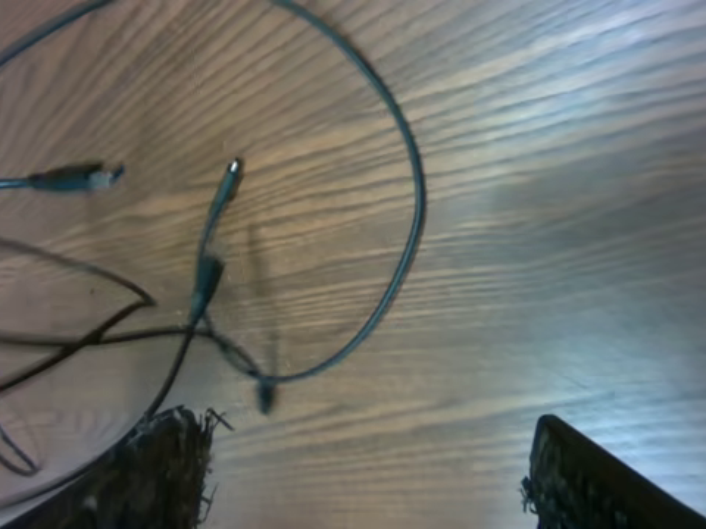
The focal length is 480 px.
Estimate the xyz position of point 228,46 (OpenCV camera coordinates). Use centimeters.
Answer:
(-6.9, -12.2, 26.9)

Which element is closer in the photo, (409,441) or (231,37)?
(231,37)

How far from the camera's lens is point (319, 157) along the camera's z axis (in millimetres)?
262

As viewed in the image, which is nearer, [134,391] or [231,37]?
[231,37]

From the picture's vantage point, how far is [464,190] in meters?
0.229

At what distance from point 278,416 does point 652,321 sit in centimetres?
24.5

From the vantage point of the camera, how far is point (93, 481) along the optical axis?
6.7 centimetres

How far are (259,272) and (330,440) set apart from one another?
0.405 feet

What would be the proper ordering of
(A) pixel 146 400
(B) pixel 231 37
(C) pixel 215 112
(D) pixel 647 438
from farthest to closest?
(A) pixel 146 400
(C) pixel 215 112
(B) pixel 231 37
(D) pixel 647 438

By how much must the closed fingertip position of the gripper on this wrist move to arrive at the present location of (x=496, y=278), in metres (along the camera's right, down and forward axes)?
(0.067, -0.027, 0.140)

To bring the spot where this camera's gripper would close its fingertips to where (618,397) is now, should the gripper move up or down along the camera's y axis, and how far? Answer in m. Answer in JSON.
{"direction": "down", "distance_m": 0.030}

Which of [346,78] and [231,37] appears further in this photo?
[231,37]

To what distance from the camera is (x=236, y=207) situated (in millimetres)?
302

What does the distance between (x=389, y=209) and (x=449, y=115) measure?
0.057m

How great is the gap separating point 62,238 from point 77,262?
0.075 ft

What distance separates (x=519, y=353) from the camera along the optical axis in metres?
0.241

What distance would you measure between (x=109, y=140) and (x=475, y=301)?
0.898ft

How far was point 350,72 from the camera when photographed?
239 millimetres

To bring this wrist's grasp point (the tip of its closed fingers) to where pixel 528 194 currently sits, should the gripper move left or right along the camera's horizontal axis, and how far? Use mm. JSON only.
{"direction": "right", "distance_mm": 77}

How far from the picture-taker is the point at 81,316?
16.76 inches

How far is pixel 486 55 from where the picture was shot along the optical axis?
0.206 m

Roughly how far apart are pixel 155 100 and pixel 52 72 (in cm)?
10.3

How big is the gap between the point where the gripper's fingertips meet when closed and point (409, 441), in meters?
0.213

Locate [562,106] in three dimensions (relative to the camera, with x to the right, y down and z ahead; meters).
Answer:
(0.089, -0.067, 0.198)

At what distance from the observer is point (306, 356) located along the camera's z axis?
31.2 cm

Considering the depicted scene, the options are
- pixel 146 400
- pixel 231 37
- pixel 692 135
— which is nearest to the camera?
pixel 692 135

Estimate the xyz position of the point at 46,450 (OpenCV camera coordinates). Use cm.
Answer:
(-34.0, 20.7, 54.3)
